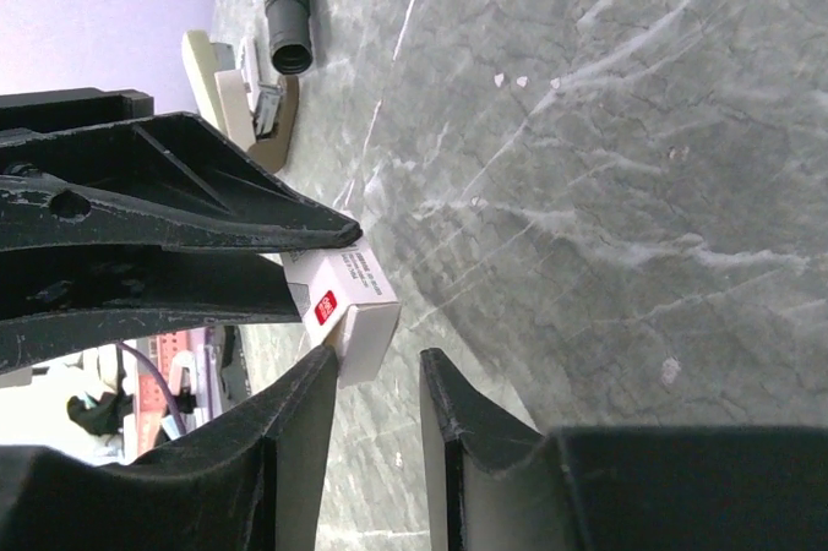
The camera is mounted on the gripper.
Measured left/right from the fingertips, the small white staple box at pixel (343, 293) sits 1 cm left.
